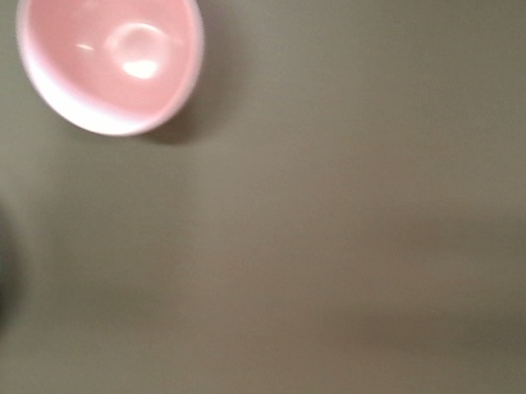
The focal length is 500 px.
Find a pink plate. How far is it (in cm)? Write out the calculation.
Pixel: (110, 23)
Edges: (18, 44), (202, 44)
Span in pixels = 202 - 18 = 184 px
True span ≈ 14.0 cm
Distance = focal length × true span / span in pixels = 500 × 14.0 / 184 = 38.0 cm
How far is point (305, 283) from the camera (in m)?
0.444
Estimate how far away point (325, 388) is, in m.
0.465
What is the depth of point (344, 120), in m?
0.410
